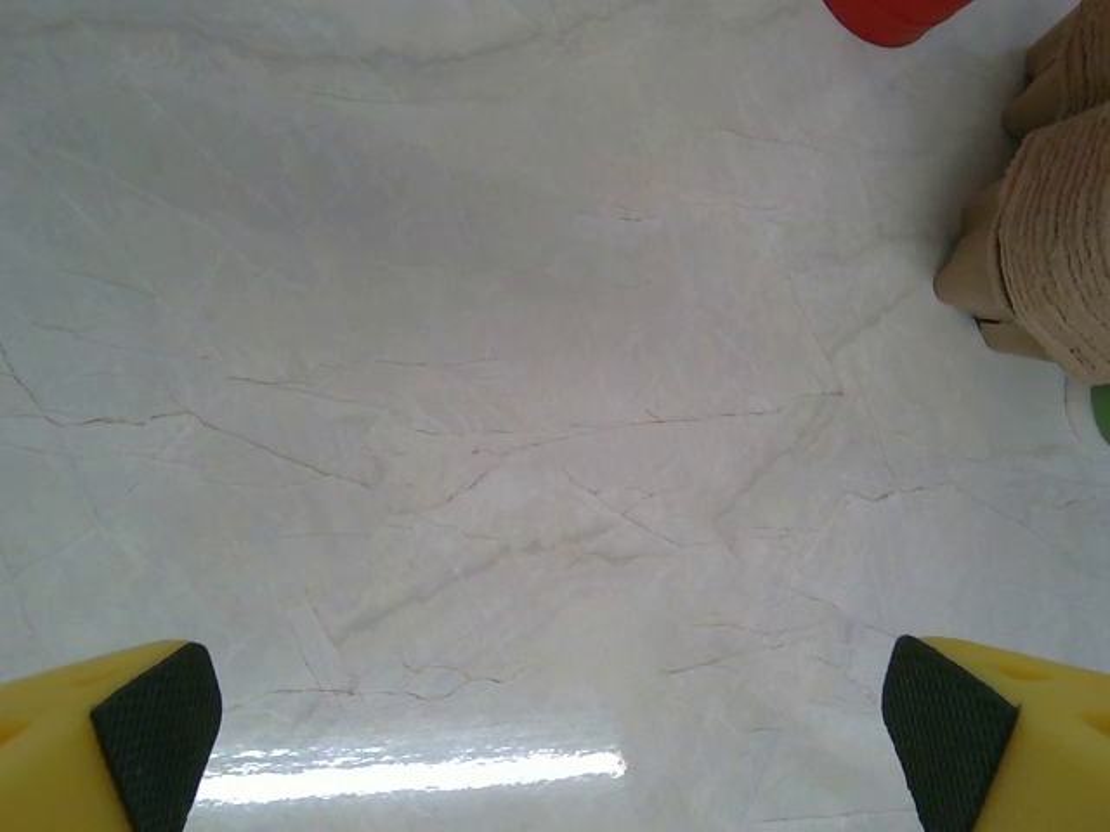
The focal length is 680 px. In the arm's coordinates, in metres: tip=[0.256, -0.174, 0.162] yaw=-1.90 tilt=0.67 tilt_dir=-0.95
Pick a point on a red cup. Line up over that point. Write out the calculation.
Red cup: pixel (880, 30)
Spot straight below the gripper: (364, 555)
Gap right in the image ≈ 0.227 m
Gap up in the image ≈ 0.230 m
Image right, in the arm's axes = (cos(yaw), sin(yaw)) = (cos(-1.90), sin(-1.90)) = (-0.323, -0.946)
Image up, in the arm's axes = (-sin(yaw), cos(yaw)) = (0.946, -0.323)
Move = gap right × image right + gap up × image up = 0.227 × (-0.323, -0.946) + 0.230 × (0.946, -0.323) = (0.144, -0.289) m
Goal = tip + move = (0.256, -0.174) + (0.144, -0.289) = (0.400, -0.463) m
Distance to move = √(0.144² + (-0.289)²) = 0.323 m
Lined up before the move (within 0.02 m)? 0.323 ≥ 0.02, so no
